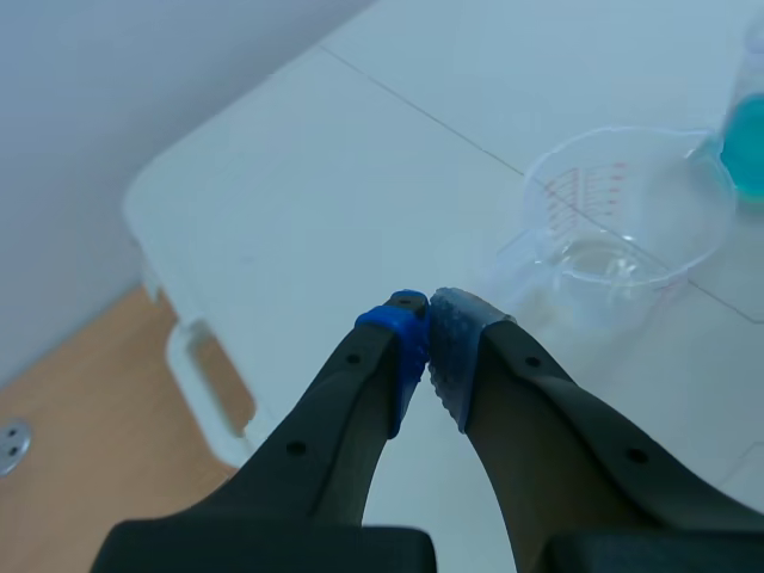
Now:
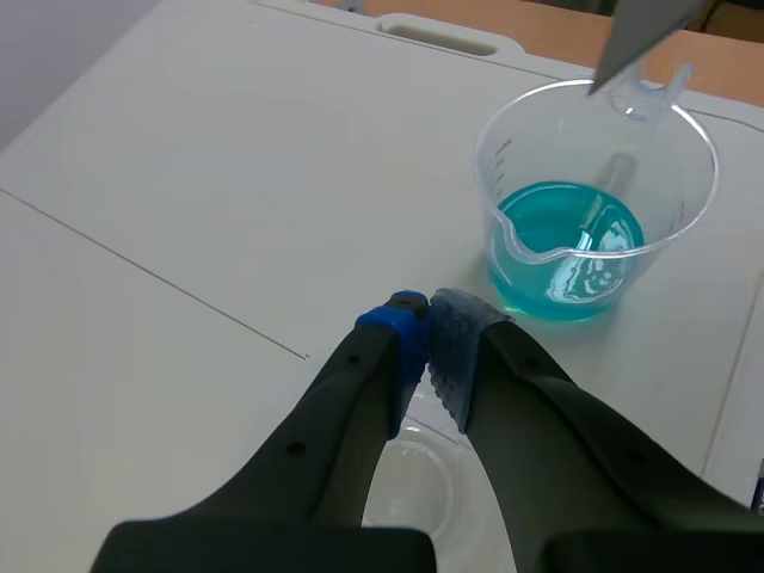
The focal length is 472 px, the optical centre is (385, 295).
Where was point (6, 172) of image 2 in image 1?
[320, 43]
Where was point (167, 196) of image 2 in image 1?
[437, 73]
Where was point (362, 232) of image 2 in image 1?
[592, 117]
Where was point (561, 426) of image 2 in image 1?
on the gripper
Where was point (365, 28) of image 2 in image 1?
out of view
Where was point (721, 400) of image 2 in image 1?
out of view
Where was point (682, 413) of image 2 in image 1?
out of view
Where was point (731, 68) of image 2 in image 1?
out of view
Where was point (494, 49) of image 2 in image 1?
out of view
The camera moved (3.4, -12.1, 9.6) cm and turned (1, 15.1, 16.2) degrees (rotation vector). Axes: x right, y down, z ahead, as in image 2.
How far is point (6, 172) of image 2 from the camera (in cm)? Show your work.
Match in image 1: (320, 43)
Lens distortion: small
Corrected for the turn = (320, 43) rotated by (-1, -15.1, -16.2) degrees = (113, 79)
Shift in x = 113 - 6 = 107 px
Pixels from centre = 113 - 385 = -272 px
Depth = (focal length * move right - pixels from centre * move ahead) / shift = (472 * 3.4 - (-272) * 9.6) / 107 = (1604.8 - (-2611.2)) / 107 = 4216 / 107 = 39.4 cm
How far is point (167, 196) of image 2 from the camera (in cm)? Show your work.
Match in image 1: (437, 73)
Lens distortion: small
Corrected for the turn = (437, 73) rotated by (-1, -15.1, -16.2) degrees = (249, 90)
Shift in y = 90 - 196 = -106 px
Pixels from centre = 90 - 295 = -205 px
Depth = (focal length * move down - pixels from centre * move ahead) / shift = (472 * (-12.1) - (-205) * 9.6) / (-106) = (-5711.2 - (-1968)) / (-106) = -3743.2 / (-106) = 35.3 cm
